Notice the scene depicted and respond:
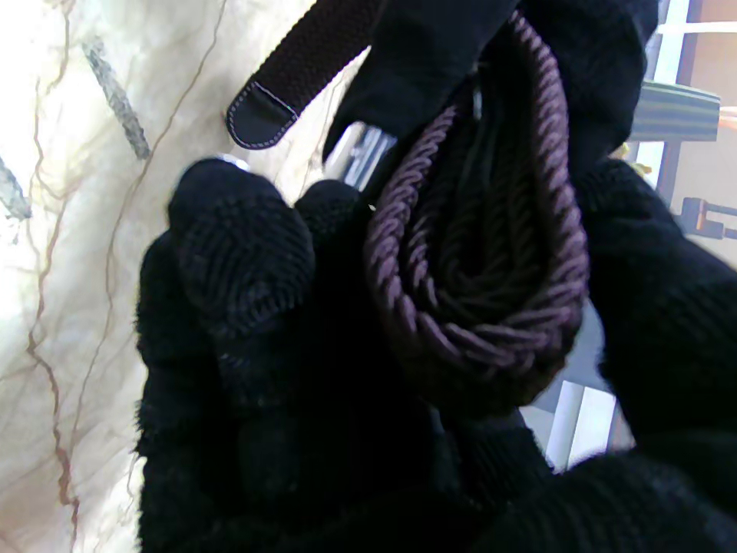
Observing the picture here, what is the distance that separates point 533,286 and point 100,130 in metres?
0.191

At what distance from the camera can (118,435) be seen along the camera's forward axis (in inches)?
9.42

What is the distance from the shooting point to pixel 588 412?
0.351 m

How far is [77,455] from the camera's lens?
22.0 centimetres

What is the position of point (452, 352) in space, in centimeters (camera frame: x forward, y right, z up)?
(6.6, 1.4, -1.2)

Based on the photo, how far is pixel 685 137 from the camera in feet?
1.541

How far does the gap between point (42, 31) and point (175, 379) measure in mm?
150

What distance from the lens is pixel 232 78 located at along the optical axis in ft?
0.783

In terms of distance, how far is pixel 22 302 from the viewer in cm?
17.5

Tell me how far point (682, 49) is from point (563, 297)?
70.3 centimetres

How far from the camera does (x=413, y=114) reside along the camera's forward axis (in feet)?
0.312

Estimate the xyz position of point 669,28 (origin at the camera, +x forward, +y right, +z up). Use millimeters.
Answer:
(574, 437, 360)

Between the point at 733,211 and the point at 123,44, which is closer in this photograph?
the point at 123,44

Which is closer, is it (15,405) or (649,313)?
(649,313)

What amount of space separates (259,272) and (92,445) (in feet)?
0.726

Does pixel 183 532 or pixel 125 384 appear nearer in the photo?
pixel 183 532

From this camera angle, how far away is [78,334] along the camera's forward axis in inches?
7.93
